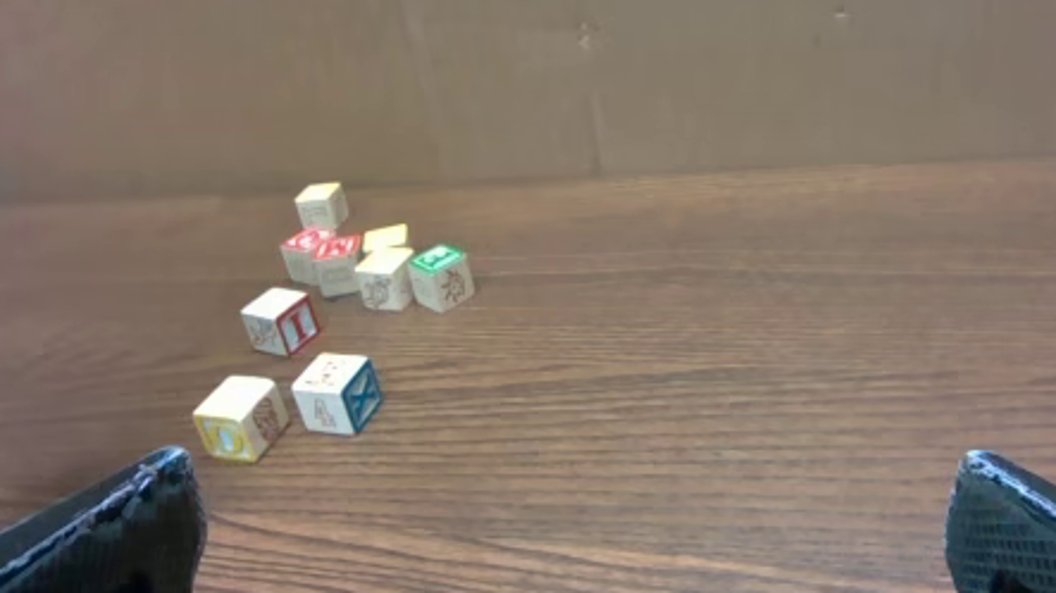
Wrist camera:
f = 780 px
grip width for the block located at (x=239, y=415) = 4.8 centimetres
